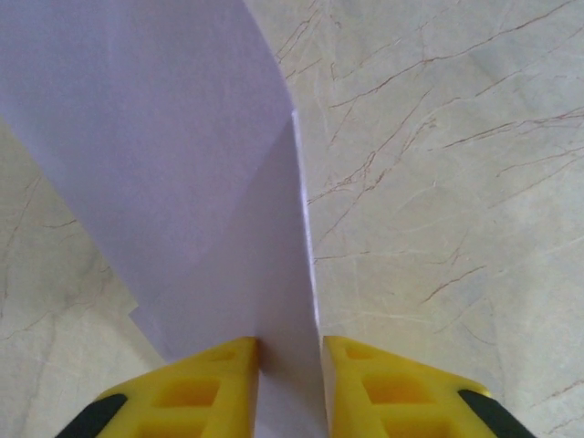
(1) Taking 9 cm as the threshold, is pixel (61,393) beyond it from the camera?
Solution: yes
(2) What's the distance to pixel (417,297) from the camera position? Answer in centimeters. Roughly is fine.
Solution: 10 cm
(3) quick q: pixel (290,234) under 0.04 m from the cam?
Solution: no
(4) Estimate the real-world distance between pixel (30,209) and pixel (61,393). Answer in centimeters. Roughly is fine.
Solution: 7 cm
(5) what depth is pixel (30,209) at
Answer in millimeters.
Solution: 139 mm
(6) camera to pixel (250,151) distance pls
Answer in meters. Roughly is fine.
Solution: 0.11 m
